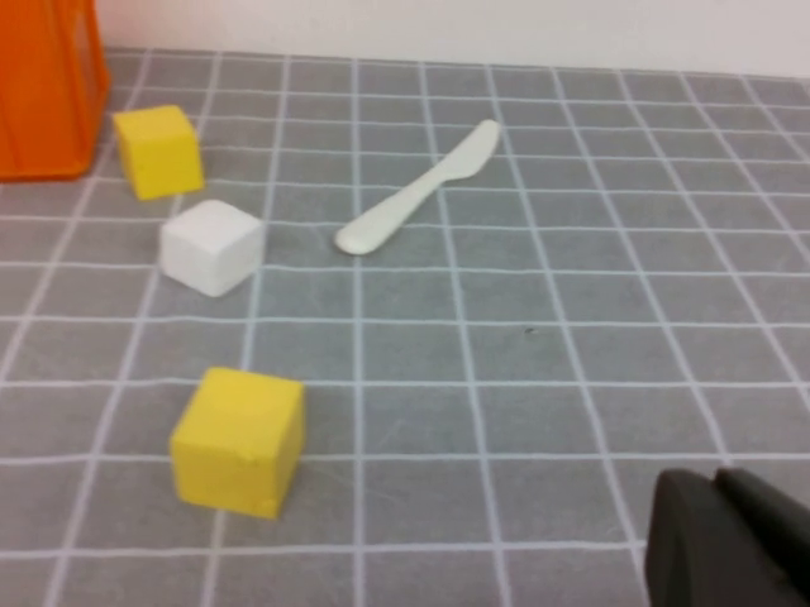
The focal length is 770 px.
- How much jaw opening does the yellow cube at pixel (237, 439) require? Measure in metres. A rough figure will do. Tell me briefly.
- Somewhere near 0.04 m.
